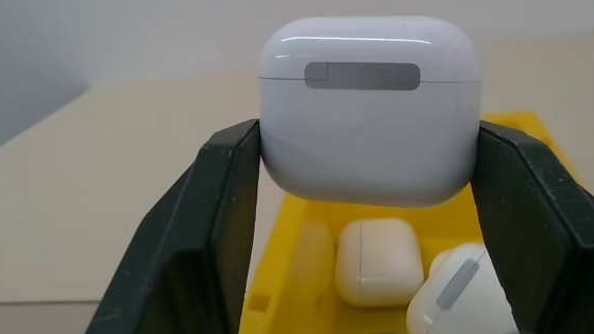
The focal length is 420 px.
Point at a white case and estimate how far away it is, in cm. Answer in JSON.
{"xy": [369, 108], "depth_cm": 8.8}
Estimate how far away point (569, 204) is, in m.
0.063
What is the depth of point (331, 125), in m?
0.090
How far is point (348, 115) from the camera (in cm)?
8.9
